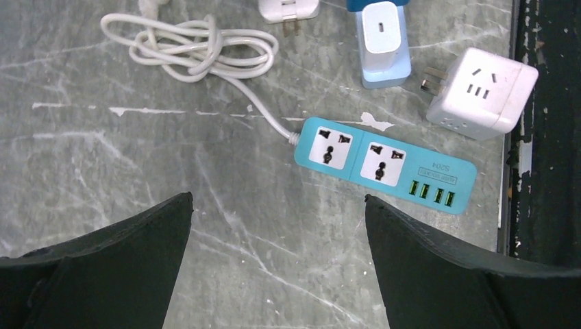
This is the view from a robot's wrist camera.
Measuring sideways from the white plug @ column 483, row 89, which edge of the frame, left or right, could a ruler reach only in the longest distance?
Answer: Left
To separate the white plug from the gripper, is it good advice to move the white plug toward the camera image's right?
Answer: Yes
